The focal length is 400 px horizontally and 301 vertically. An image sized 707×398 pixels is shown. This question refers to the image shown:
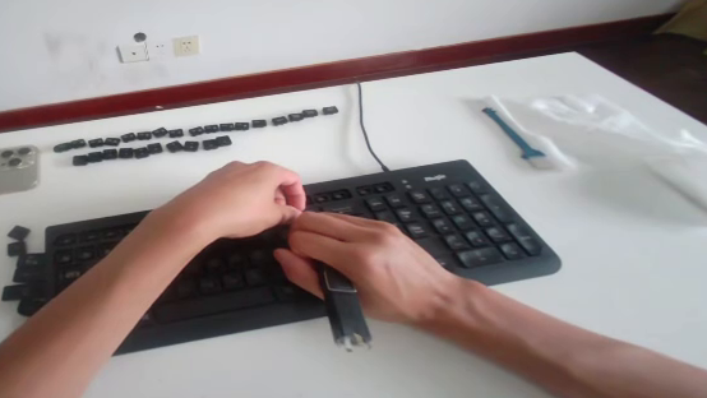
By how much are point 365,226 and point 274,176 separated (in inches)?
3.19

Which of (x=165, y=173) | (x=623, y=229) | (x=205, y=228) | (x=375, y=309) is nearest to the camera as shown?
(x=205, y=228)

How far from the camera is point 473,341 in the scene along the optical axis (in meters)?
0.342

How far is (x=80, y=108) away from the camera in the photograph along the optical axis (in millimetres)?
1110

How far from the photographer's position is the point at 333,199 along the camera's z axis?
1.331ft

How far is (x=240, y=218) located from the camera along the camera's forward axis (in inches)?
10.73

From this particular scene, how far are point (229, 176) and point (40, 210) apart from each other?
0.219 m

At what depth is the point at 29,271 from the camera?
28.7 cm

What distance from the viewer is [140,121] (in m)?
0.411

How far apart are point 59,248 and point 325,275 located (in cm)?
23.0

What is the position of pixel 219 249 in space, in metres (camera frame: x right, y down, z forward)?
(-0.110, 0.060, 0.339)

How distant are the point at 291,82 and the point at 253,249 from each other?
4.082 feet

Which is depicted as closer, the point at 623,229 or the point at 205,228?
the point at 205,228

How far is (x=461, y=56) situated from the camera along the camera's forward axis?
1.752m

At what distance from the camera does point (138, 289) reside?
0.755 feet

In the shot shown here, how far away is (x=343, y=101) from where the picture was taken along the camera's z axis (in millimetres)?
514

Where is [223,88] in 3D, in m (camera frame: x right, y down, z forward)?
(-0.423, -0.509, 1.311)

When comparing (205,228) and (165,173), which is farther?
(165,173)

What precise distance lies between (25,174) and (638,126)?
0.671m

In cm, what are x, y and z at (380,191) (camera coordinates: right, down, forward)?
(2.4, -1.0, 42.6)

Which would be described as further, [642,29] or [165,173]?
[642,29]

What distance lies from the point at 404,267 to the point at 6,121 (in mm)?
1427

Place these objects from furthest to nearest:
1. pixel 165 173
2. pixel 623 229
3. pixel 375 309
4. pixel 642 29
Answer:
pixel 642 29, pixel 623 229, pixel 165 173, pixel 375 309
